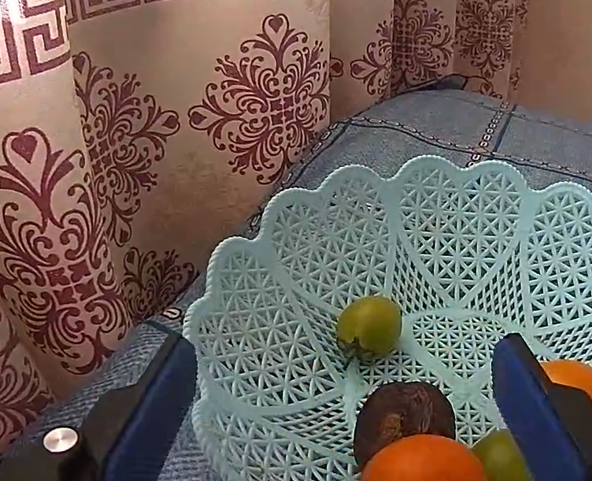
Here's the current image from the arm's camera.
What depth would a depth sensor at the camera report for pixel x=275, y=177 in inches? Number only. 15.4
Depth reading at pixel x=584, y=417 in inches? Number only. 3.0
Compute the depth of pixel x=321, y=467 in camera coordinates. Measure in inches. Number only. 6.3
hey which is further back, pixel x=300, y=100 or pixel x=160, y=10 pixel x=300, y=100
